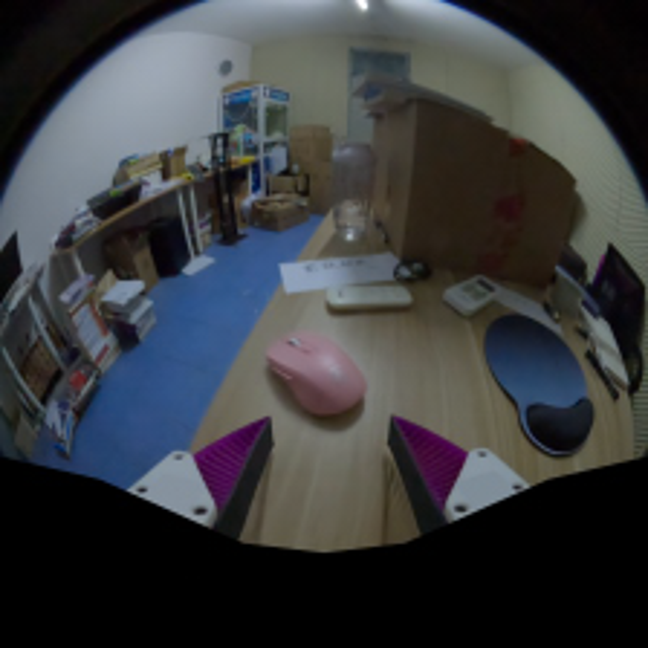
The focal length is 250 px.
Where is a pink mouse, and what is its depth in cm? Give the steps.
Position in the image: (322, 380)
Opposite edges: (293, 391), (342, 350)
Size in pixels = √((342 − 293)² + (391 − 350)²) = 64 px
True size ≈ 6.0 cm
Distance from the camera = focal length × true size / size in pixels = 250 × 6.0 / 64 = 23.4 cm
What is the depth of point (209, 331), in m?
1.359
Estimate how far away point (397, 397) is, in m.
0.237
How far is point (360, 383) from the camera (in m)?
0.229
